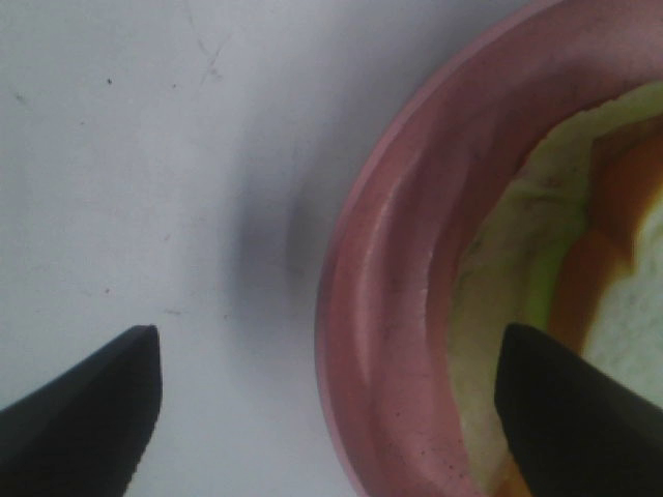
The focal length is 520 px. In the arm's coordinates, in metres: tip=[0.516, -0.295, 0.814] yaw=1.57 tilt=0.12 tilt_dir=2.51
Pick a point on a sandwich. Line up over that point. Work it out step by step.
Sandwich: at (622, 217)
Spot straight below the gripper: (315, 271)
Gap right in the picture ≈ 0.077 m
Gap up in the picture ≈ 0.030 m
Picture right, in the arm's axes = (cos(yaw), sin(yaw)) = (cos(1.57), sin(1.57)) = (0.001, 1.000)
Picture up, in the arm's axes = (-sin(yaw), cos(yaw)) = (-1.000, 0.001)
Move = gap right · picture right + gap up · picture up = 0.077 · (0.001, 1.000) + 0.030 · (-1.000, 0.001) = (-0.030, 0.077) m
New position = tip + move = (0.516, -0.295) + (-0.030, 0.077) = (0.486, -0.218) m
Length of the move = √((-0.030)² + 0.077²) = 0.083 m
Already lined up (within 0.02 m)? 0.083 ≥ 0.02, so no
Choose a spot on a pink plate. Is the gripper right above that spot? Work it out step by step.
Pink plate: at (394, 291)
Spot straight below the gripper: (315, 271)
Gap right in the picture ≈ 0.026 m
Gap up in the picture ≈ -0.005 m
Picture right, in the arm's axes = (cos(yaw), sin(yaw)) = (cos(1.57), sin(1.57)) = (0.001, 1.000)
Picture up, in the arm's axes = (-sin(yaw), cos(yaw)) = (-1.000, 0.001)
Move = gap right · picture right + gap up · picture up = 0.026 · (0.001, 1.000) + (-0.005) · (-1.000, 0.001) = (0.005, 0.026) m
New position = tip + move = (0.516, -0.295) + (0.005, 0.026) = (0.521, -0.269) m
Length of the move = √(0.005² + 0.026²) = 0.026 m
Lined up (within 0.02 m)? 0.026 ≥ 0.02, so no
